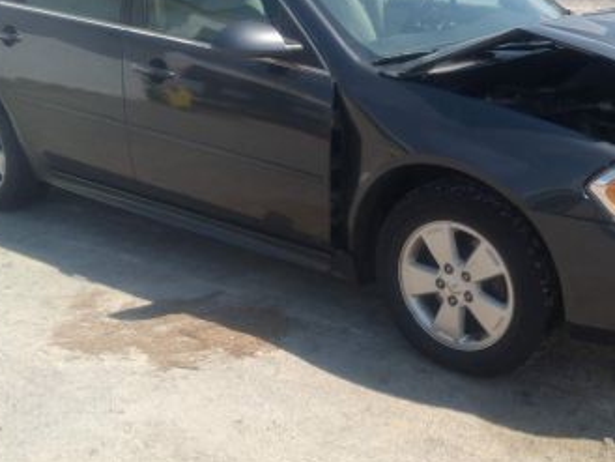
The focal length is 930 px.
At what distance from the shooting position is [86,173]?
4776 millimetres

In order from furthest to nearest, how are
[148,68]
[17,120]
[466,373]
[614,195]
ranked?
[17,120] > [148,68] > [466,373] > [614,195]

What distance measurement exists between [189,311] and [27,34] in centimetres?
177

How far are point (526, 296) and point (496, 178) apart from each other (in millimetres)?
416

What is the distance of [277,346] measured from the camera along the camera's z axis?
3789 mm

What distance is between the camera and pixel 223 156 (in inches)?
157

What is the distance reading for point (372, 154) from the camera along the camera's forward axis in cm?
344

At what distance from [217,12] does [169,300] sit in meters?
1.29

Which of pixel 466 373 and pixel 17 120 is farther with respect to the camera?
pixel 17 120

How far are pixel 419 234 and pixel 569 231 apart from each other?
0.62m

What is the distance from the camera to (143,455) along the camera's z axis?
10.3 feet

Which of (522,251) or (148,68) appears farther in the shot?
(148,68)

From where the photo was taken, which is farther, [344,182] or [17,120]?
[17,120]

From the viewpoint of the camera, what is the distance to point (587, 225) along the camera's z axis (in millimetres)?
2900

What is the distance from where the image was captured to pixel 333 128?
3540 mm

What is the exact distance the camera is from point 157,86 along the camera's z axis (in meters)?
4.16

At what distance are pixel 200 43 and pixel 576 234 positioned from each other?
1.87 meters

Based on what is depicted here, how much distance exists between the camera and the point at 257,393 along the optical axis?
3.46 m

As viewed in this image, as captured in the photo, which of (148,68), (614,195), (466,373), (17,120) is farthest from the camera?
(17,120)

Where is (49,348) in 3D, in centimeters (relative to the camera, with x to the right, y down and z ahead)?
(-102, 47, 390)

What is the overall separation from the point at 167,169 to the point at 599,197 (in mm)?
2099

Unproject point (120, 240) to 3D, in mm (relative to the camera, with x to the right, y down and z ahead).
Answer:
(-966, 45, 5025)

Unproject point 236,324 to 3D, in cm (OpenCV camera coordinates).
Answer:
(-29, 39, 400)
